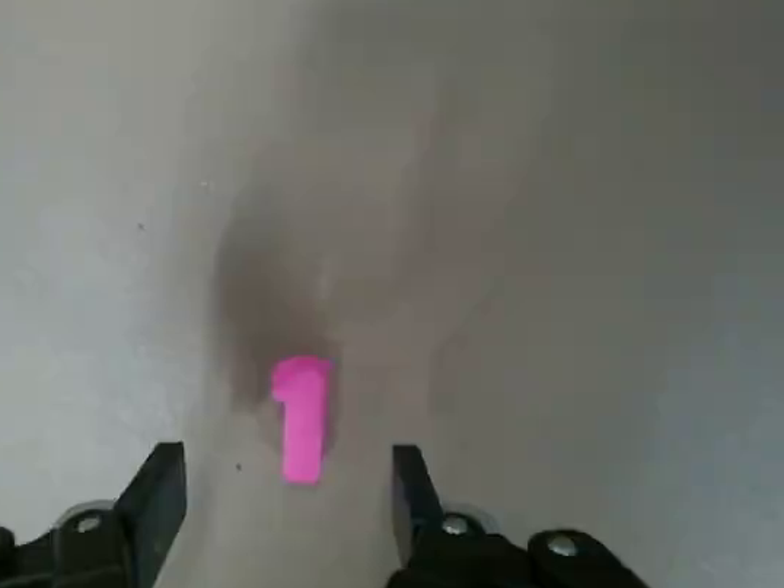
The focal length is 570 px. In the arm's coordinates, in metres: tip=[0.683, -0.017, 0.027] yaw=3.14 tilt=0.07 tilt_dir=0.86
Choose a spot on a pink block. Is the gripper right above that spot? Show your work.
Pink block: pixel (299, 377)
Going straight down, the gripper lands at: (296, 440)
Error right in the image ≈ 0.001 m
Error up in the image ≈ 0.020 m
Image right, in the arm's axes = (cos(yaw), sin(yaw)) = (cos(3.14), sin(3.14)) = (-1.000, 0.002)
Image up, in the arm's axes = (-sin(yaw), cos(yaw)) = (-0.002, -1.000)
Move = error right × image right + error up × image up = 0.001 × (-1.000, 0.002) + 0.020 × (-0.002, -1.000) = (-0.001, -0.020) m
New position = tip + move = (0.683, -0.017) + (-0.001, -0.020) = (0.682, -0.037) m
Length of the move = √((-0.001)² + (-0.020)²) = 0.02002 m
Lined up (within 0.02 m)? 0.02002 ≥ 0.02, so no
